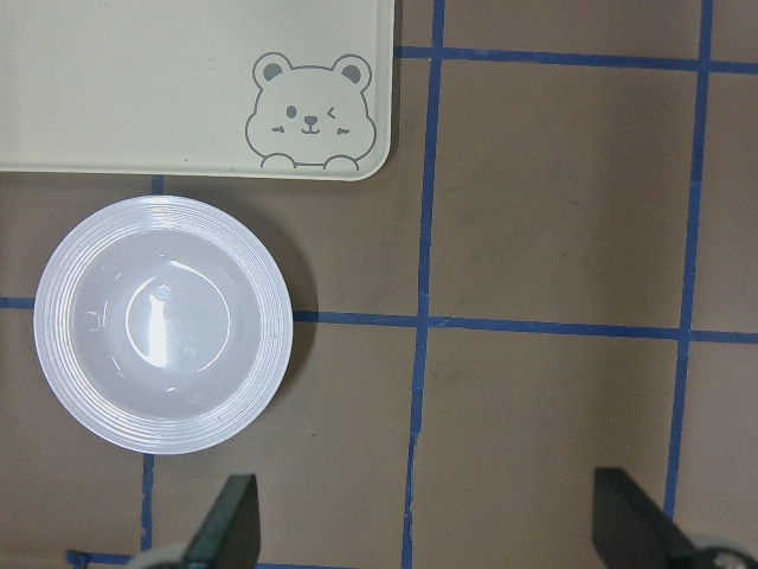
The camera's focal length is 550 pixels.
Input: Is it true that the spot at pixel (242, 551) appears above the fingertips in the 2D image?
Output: No.
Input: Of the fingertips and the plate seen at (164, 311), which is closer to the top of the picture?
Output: The plate seen at (164, 311).
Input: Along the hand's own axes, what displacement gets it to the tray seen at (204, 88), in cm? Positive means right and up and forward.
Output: [-17.1, 19.5, 35.3]
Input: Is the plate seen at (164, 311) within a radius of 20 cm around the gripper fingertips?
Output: No.
